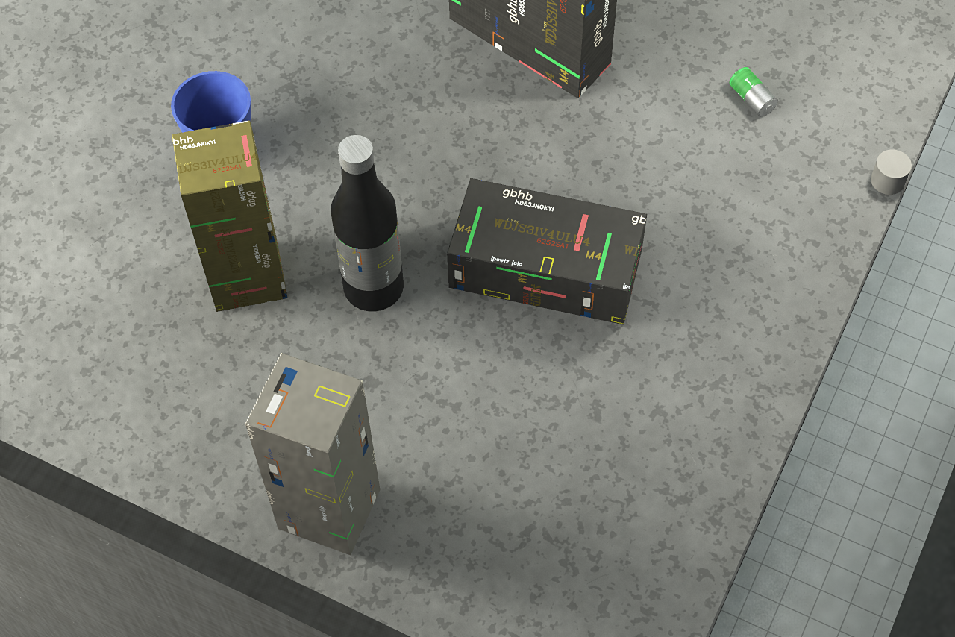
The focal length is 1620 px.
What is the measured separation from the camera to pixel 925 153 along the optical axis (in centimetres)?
273.1

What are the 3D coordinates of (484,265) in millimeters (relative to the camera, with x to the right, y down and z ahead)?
(7, -51, 1546)

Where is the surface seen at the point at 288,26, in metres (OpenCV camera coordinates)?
(-0.207, -0.319, 1.767)

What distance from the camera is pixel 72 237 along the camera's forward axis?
1.636 meters

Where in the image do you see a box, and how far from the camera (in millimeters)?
[315,452], 1281 millimeters

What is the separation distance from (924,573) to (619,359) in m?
0.818

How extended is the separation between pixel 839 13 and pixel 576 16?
34.0 centimetres

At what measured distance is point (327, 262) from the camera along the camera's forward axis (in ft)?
5.307

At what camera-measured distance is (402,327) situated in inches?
62.20

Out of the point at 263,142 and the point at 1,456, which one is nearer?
the point at 1,456

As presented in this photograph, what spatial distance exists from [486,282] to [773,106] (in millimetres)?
374

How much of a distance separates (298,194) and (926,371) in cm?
125.8

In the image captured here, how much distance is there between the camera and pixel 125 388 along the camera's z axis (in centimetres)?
155.0

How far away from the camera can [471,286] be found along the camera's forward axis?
5.205ft

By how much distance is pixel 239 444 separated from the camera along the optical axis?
151.9cm

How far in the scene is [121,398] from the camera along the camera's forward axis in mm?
1545

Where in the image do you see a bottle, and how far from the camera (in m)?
(365, 230), 1.465 m

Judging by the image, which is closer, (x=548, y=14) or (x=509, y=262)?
(x=509, y=262)
